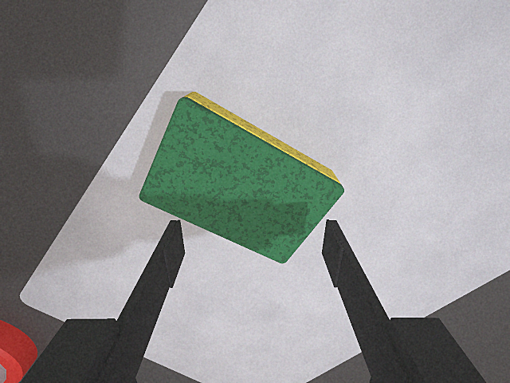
1. quick check: pixel (443,31) left or right of the tool tip
Right
2. Which is nearer the gripper, pixel (68,1) or pixel (192,180)?
Pixel (192,180)
3. In gripper-forward terms, how far away is the sponge located at (237,180) from the tips?
0.020 m
4. Before approaching the sponge located at (237,180), how far must I move horizontally and vertically to be lined up?
Left: 0.009 m / up: 0.023 m
5. How far must you still advance to be level with pixel (443,31)?
0.044 m
